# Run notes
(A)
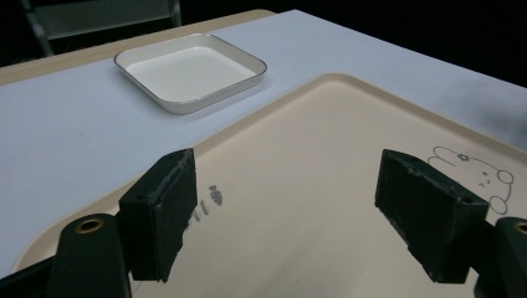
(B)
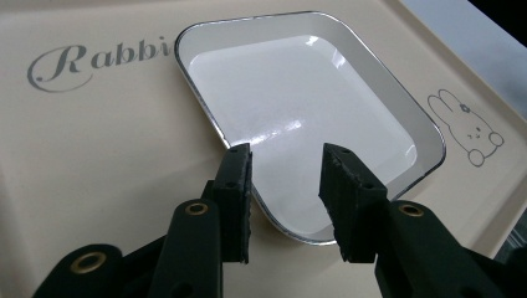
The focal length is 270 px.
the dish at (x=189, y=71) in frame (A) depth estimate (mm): 367
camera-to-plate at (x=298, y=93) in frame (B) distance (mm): 200
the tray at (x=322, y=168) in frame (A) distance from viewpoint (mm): 250
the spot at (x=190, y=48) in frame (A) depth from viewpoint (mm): 414
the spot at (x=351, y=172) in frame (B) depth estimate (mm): 81
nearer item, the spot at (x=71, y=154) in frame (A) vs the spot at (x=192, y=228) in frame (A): spot at (x=192, y=228) in frame (A)
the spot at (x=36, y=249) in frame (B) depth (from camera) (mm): 109
